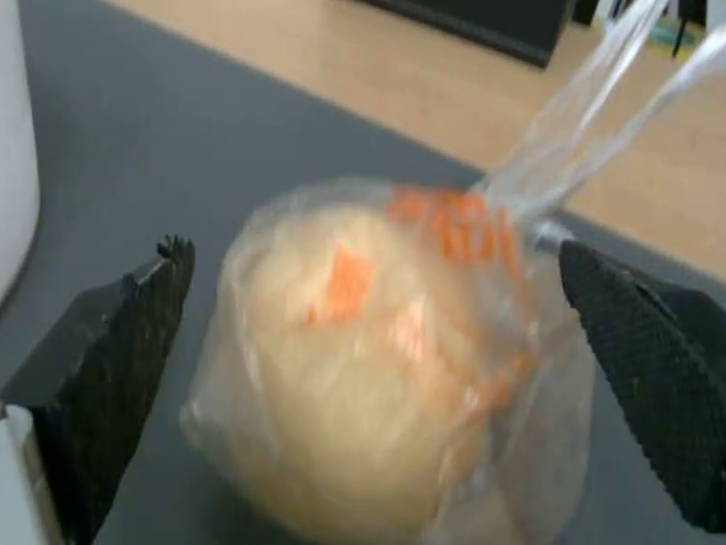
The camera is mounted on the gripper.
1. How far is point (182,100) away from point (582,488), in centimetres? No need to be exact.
22 cm
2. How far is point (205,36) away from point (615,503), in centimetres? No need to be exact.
29 cm
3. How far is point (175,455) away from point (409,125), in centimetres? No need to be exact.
17 cm
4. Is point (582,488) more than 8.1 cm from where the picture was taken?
Yep
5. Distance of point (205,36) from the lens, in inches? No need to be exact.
11 in
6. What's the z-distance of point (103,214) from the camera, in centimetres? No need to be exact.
18 cm
